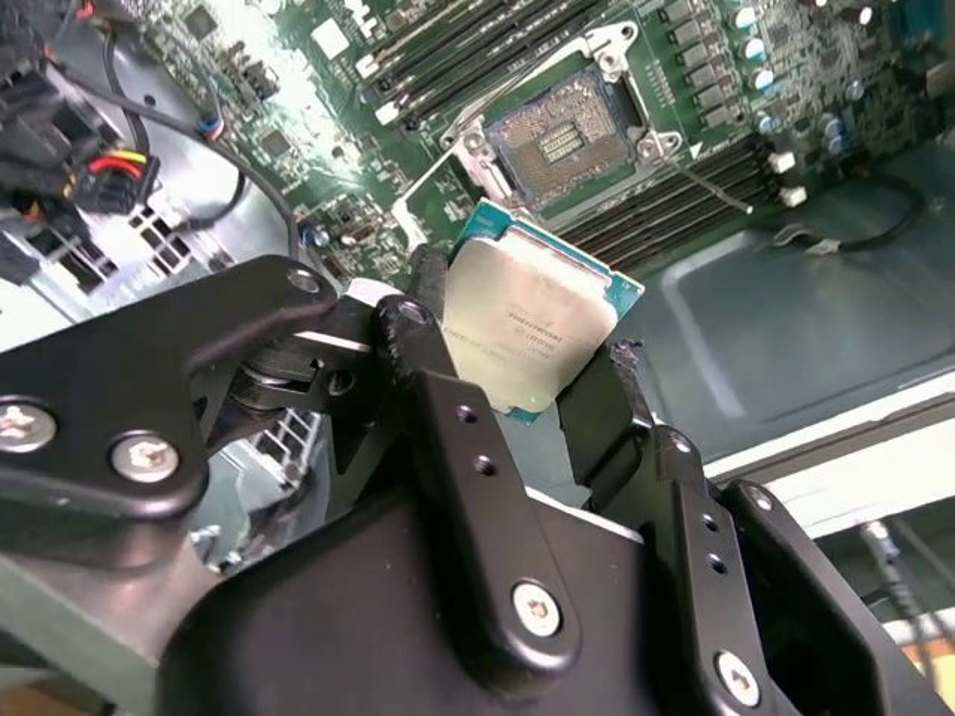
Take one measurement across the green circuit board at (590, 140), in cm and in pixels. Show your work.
Actual size ≈ 34.1 cm
Edges: (226, 140), (921, 140)
Apparent size = 921 − 226 = 695 px
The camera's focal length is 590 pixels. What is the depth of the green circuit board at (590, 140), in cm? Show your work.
Depth = focal length × actual size / apparent size = 590 × 34.1 / 695 = 28.9 cm
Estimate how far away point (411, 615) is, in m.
0.06
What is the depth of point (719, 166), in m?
0.29
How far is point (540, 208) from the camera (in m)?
0.31
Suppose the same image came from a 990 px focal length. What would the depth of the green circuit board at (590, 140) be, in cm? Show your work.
Depth = focal length × actual size / apparent size = 990 × 34.1 / 695 = 48.6 cm
